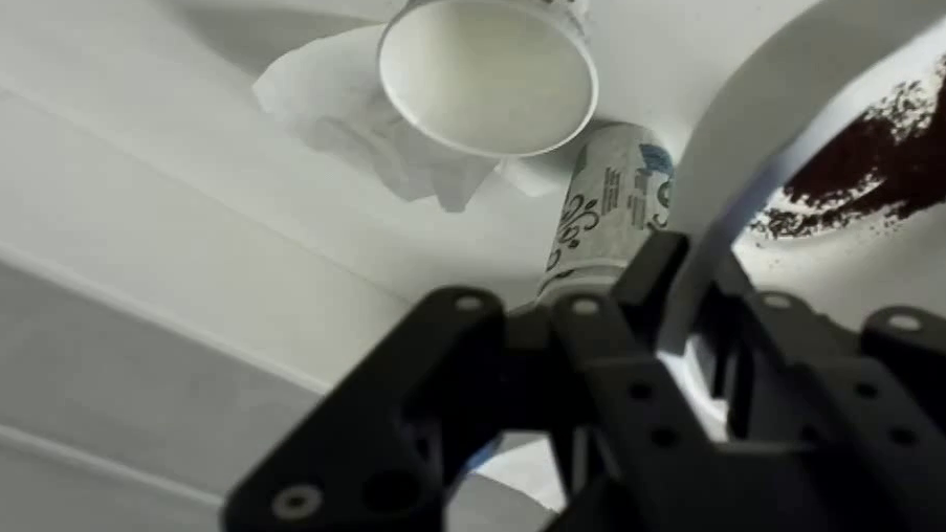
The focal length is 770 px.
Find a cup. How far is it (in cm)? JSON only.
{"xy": [486, 69], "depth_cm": 34.1}
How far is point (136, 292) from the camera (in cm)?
55.6
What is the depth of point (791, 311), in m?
0.127
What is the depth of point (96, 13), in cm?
46.1
